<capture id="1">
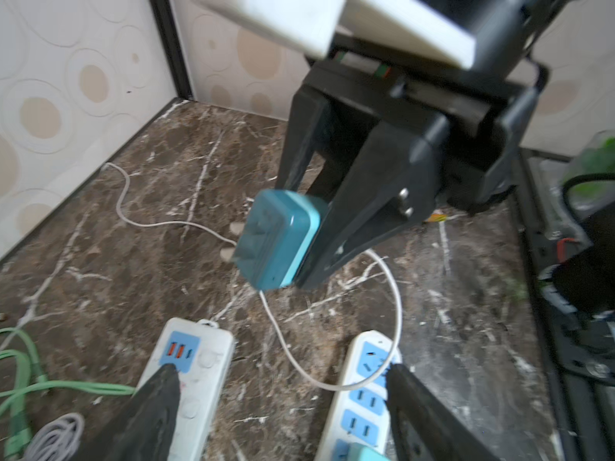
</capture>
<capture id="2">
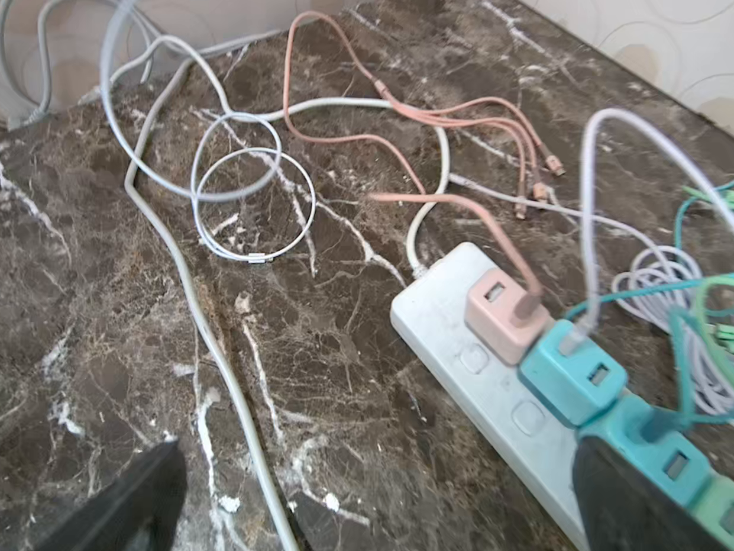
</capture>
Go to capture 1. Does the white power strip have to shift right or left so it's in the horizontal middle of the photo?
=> right
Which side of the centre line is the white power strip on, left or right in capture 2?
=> right
